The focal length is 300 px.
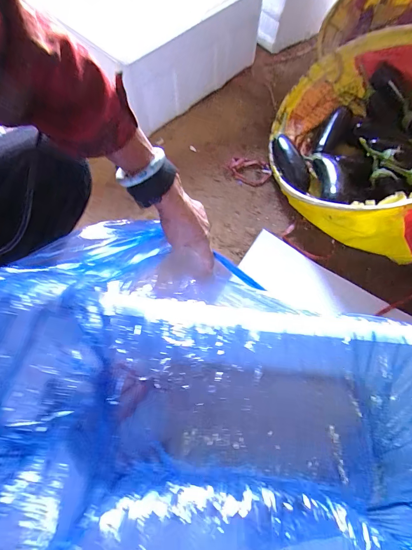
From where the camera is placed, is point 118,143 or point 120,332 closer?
point 120,332

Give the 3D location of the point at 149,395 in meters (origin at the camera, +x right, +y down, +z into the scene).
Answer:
(-0.046, 0.098, 0.245)

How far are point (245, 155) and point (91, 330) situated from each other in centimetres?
77.3

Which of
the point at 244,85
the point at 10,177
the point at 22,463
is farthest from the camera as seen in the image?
the point at 244,85

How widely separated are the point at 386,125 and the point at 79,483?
1.121 meters

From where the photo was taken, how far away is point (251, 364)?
0.270 m

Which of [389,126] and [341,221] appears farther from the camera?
[389,126]

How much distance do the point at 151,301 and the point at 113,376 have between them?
0.085m

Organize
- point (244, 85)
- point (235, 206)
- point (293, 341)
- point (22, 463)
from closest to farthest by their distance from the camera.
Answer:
point (22, 463) < point (293, 341) < point (235, 206) < point (244, 85)

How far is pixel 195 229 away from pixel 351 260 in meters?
0.551

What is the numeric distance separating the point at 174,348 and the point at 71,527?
140mm

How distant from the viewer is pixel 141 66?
2.872 feet

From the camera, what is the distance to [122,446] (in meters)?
0.237

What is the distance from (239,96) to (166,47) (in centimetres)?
30.1

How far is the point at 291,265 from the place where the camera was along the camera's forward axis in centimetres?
72.2

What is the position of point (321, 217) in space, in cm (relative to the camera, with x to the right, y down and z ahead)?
(27.5, -13.7, 71.8)

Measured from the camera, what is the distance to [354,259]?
79.4 cm

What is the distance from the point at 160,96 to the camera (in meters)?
0.965

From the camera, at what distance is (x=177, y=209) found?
0.399 m

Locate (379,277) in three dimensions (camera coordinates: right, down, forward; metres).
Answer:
(0.462, 0.007, 0.802)

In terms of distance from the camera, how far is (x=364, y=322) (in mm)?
324

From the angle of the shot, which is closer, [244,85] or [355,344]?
[355,344]

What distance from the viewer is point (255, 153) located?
0.897 metres
